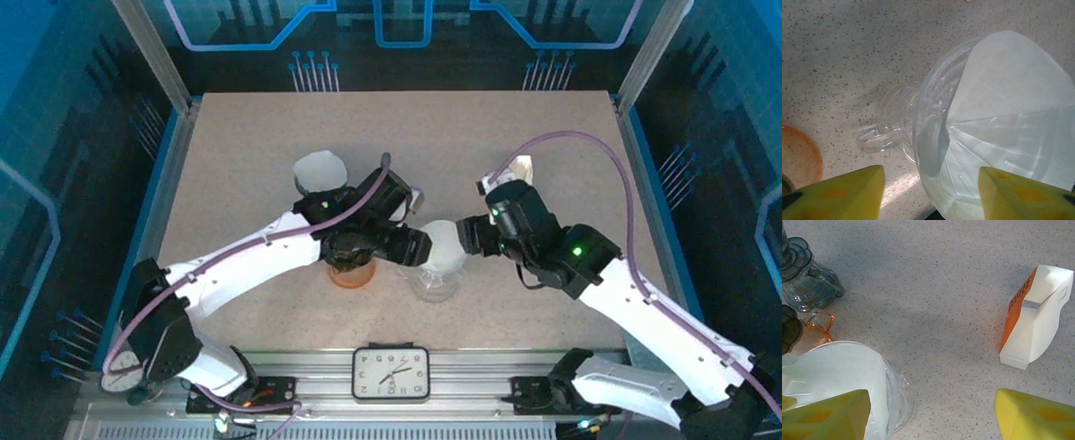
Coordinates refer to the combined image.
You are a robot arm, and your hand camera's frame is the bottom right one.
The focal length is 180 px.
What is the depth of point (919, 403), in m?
0.300
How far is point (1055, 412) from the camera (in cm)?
6.9
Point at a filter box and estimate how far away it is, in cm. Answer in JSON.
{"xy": [1036, 318], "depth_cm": 34.3}
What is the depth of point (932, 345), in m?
0.336
